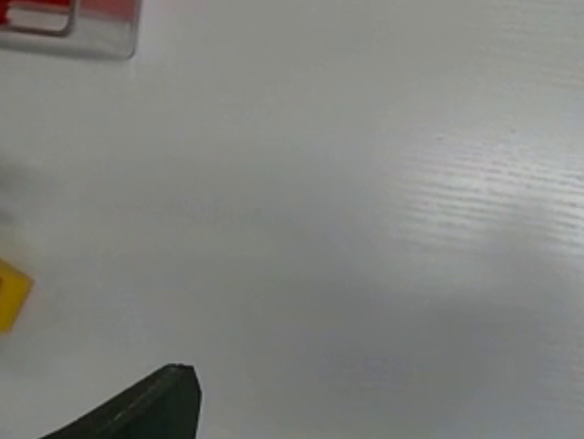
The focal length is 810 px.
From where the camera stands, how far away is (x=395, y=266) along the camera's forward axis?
398 mm

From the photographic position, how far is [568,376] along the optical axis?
0.37m

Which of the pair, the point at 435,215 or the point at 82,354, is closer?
the point at 435,215

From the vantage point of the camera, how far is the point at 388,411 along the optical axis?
0.40m

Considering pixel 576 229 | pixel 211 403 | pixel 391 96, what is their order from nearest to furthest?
1. pixel 576 229
2. pixel 391 96
3. pixel 211 403

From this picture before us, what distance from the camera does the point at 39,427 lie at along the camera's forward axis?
0.45 metres

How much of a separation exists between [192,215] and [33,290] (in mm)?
99

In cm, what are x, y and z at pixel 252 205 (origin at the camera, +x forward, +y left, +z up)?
(41.9, 1.9, 0.7)

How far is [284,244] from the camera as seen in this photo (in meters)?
0.41

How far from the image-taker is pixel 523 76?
0.38m

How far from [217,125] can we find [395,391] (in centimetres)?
16.2

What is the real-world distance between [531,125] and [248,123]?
14.3 centimetres

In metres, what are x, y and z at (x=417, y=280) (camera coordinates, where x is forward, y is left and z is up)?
(0.395, -0.062, -0.030)

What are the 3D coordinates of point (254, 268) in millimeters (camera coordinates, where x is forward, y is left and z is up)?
(419, 18, -25)

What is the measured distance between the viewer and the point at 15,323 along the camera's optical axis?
0.46 m

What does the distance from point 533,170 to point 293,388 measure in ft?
0.54

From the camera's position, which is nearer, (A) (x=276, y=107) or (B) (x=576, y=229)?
(B) (x=576, y=229)

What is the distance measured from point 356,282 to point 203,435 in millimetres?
115

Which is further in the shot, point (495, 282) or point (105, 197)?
point (105, 197)

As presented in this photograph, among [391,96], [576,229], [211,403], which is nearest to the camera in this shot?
[576,229]

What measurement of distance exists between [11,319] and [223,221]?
0.420 feet

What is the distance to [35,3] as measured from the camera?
1.423 feet

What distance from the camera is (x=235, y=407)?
0.42m
